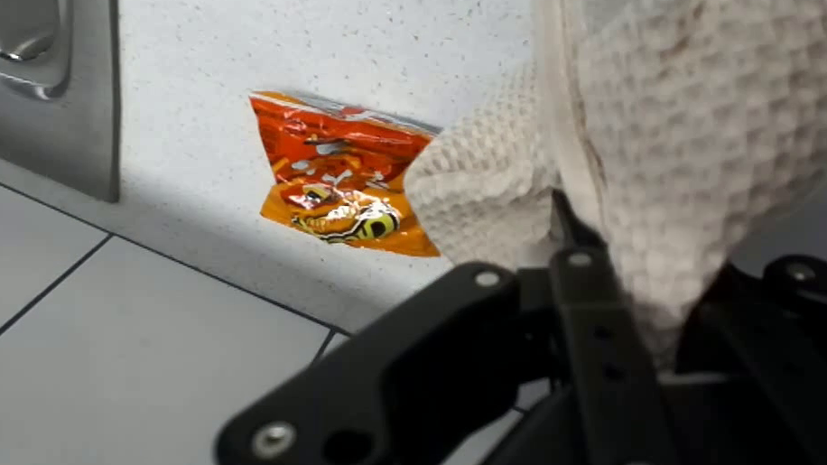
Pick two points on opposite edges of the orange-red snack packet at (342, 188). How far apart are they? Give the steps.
Physical size ≈ 8.6 cm
Endpoints: (334, 242), (355, 107)
Size in pixels = sqrt((355 - 334)^2 + (242 - 107)^2) = 137 px
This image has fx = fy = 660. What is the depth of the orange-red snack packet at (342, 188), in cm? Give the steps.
Depth = focal length * physical size / size in pixels = 660 * 8.6 / 137 = 41.4 cm
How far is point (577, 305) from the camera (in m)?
0.104
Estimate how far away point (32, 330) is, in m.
0.465
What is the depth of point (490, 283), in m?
0.118
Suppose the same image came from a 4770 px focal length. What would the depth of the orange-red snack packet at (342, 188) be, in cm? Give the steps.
Depth = focal length * physical size / size in pixels = 4770 * 8.6 / 137 = 299.4 cm
